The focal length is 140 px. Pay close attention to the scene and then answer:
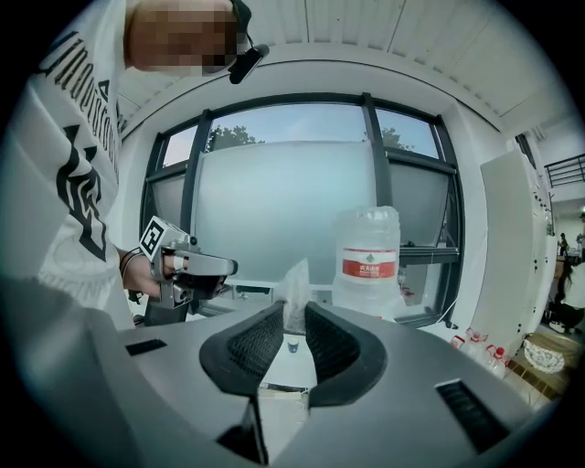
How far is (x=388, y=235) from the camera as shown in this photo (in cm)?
42.3

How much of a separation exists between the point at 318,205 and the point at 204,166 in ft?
3.930

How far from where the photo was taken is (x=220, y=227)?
1.145 meters

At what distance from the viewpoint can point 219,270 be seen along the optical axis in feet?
0.651

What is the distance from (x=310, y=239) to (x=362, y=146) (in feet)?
3.005

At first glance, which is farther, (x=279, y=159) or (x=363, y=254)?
(x=279, y=159)

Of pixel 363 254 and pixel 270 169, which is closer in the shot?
pixel 363 254

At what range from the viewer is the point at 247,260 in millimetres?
1127

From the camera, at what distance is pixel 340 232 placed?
0.528 m

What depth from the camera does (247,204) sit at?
1.111 m

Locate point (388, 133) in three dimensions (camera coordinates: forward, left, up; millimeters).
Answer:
(1023, -931, 992)

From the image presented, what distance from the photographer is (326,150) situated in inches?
40.66

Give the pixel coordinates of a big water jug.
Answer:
[367, 237]

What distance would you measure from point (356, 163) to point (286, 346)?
151.3cm

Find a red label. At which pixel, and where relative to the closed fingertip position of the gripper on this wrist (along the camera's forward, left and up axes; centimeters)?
[367, 265], offset (33.1, -26.0, -5.4)

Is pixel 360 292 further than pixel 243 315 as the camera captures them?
Yes

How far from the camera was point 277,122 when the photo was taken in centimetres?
110.6

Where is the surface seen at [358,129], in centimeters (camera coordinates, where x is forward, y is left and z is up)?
(102.0, -59.1, 96.7)

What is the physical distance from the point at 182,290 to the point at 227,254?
3.396 ft
